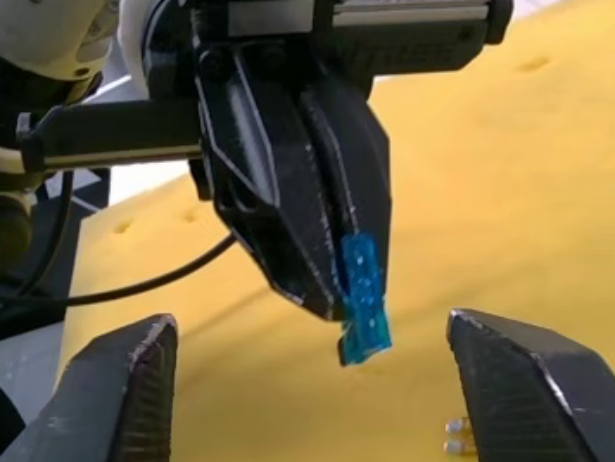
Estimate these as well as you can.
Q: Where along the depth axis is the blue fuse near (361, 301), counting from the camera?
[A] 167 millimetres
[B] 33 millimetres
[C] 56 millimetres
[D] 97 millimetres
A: [D]
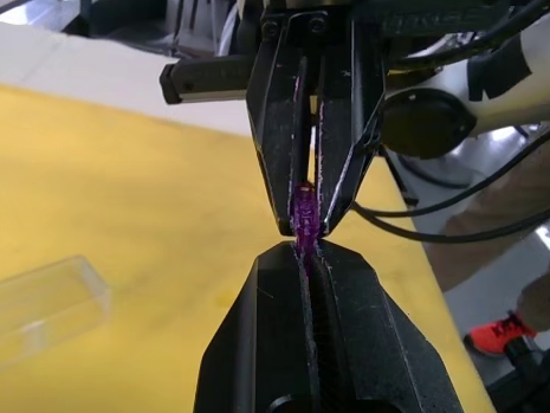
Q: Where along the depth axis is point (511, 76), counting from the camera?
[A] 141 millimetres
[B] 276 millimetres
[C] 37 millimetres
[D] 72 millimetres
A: [B]
